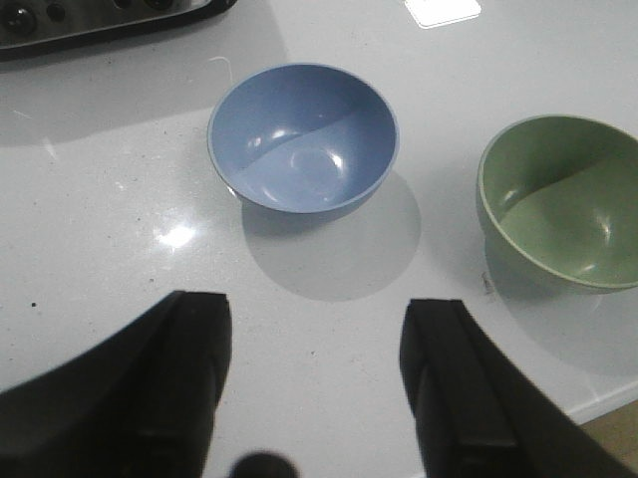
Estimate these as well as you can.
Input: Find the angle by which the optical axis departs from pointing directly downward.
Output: 28 degrees
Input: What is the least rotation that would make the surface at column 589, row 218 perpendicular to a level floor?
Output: 73 degrees
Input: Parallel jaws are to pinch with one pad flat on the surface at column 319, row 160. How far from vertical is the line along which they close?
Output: 8 degrees
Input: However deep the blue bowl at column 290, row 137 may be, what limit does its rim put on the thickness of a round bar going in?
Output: 130 mm
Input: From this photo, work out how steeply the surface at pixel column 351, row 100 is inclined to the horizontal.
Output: 64 degrees
